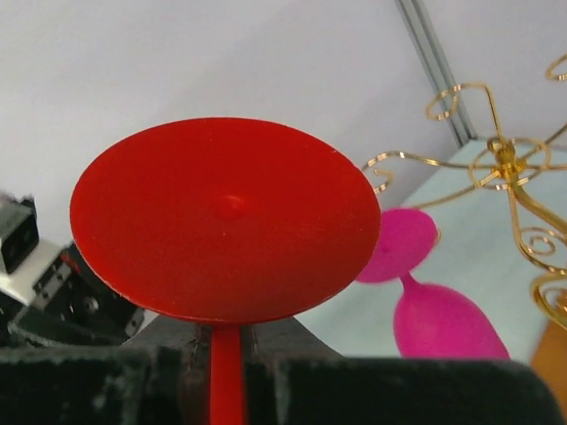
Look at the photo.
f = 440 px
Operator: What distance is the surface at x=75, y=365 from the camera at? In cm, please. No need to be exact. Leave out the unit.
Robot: 3
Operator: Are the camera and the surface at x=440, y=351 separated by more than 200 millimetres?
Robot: yes
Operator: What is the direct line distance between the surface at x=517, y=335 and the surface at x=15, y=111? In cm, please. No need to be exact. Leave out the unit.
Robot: 76
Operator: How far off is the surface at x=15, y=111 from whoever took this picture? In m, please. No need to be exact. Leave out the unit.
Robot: 0.61
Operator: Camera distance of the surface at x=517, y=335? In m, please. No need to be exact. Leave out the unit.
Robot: 0.61
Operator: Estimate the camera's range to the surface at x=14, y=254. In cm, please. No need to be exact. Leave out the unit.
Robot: 30
